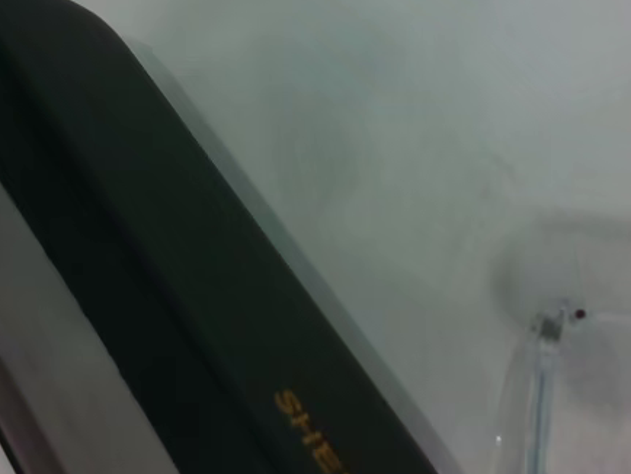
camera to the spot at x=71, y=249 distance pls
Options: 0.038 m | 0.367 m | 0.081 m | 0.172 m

0.172 m

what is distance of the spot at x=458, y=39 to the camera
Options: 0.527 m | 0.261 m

0.261 m

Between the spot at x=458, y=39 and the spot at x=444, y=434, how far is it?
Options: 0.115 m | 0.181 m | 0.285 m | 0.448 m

0.115 m

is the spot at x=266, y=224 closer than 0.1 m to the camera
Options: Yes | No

No

